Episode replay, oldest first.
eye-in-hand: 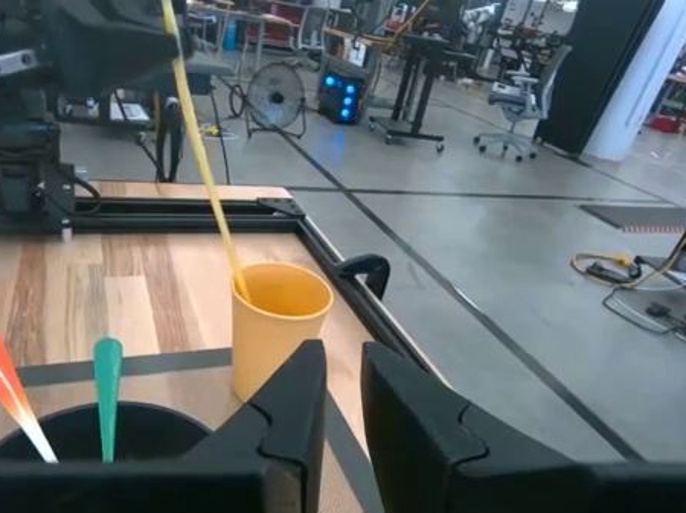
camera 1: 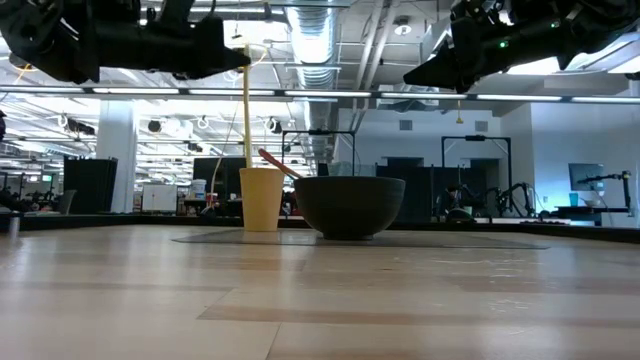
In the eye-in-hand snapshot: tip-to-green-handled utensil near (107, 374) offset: left by 12.5 centimeters, down by 10.4 centimeters, forward by 16.2 centimeters
